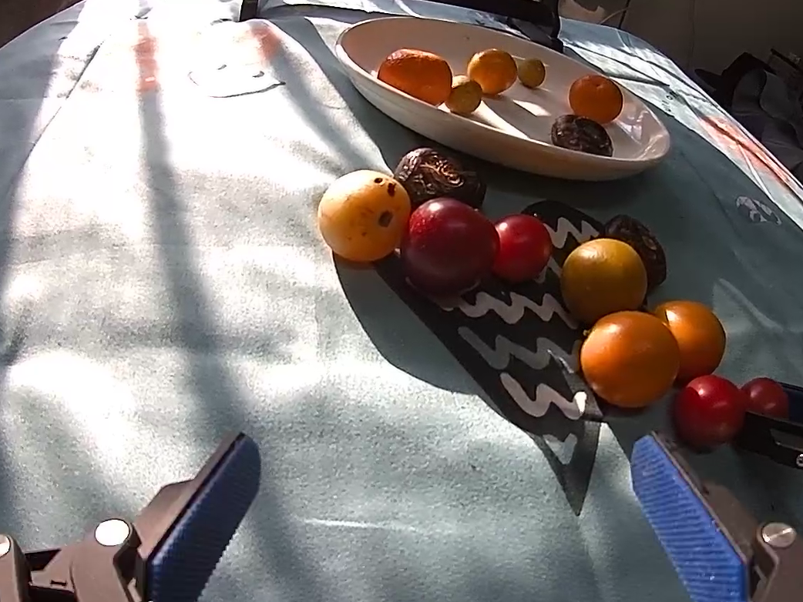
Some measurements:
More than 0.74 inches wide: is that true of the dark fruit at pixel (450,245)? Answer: Yep.
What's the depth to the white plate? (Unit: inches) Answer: 9.1 inches.
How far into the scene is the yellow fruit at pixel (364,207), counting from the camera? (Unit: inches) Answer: 7.1 inches.
